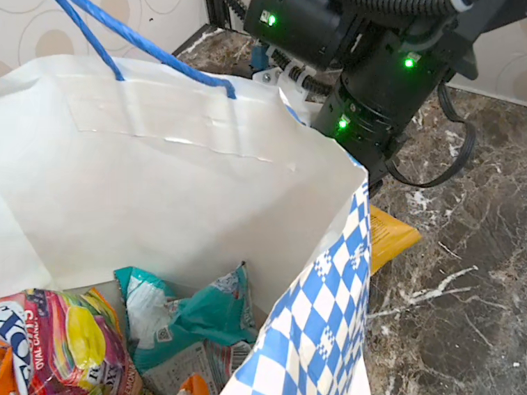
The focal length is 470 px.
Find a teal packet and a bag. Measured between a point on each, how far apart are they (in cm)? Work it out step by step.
Teal packet: pixel (169, 323), depth ≈ 34.3 cm
Bag: pixel (53, 175), depth ≈ 33.2 cm
Difference across the image ≈ 13.0 cm
Depth difference = 34.3 - 33.2 = 1.1 cm
Straight-line distance = √(difference across the image² + depth difference²) = √(13.0² + 1.1²) = 13.0 cm
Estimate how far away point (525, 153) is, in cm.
56.9
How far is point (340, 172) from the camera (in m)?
0.230
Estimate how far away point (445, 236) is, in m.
0.498
